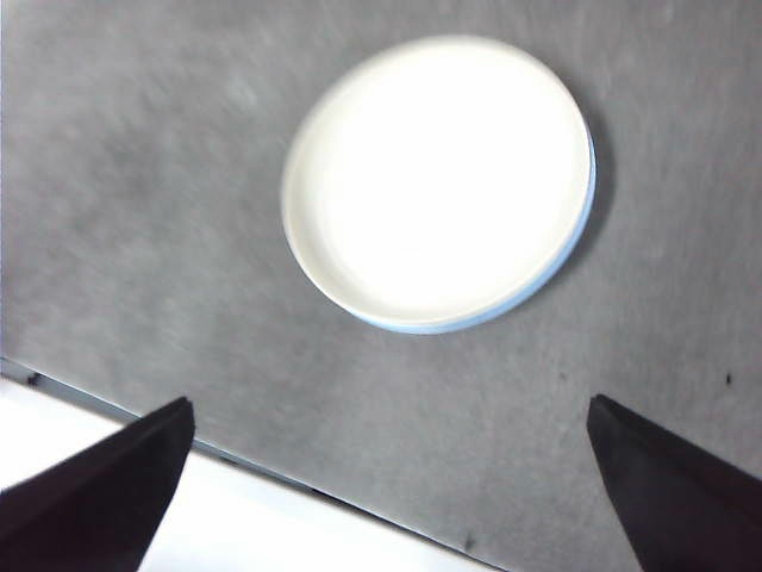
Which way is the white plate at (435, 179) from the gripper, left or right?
I'm going with right.
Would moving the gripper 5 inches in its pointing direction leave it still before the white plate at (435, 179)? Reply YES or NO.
YES.
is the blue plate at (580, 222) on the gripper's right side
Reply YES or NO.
YES.
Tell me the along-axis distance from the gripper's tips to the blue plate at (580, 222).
Approximately 19.8 centimetres.
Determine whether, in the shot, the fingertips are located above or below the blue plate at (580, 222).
The fingertips appear below the blue plate at (580, 222) in the shot.
